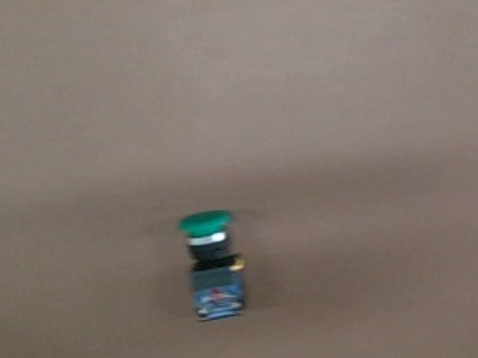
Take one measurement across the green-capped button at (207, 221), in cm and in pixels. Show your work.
Physical size ≈ 3.7 cm
Opposite edges: (183, 230), (230, 214)
Apparent size = √((230 − 183)² + (230 − 214)²) = 50 px
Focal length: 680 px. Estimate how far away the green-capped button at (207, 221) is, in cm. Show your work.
Depth = focal length × physical size ÷ apparent size = 680 × 3.7 ÷ 50 = 50.3 cm
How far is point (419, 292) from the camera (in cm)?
54.7
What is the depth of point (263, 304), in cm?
53.9
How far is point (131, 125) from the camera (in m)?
0.514
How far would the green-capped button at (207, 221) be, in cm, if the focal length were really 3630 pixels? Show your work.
Depth = focal length × physical size ÷ apparent size = 3630 × 3.7 ÷ 50 = 268.6 cm
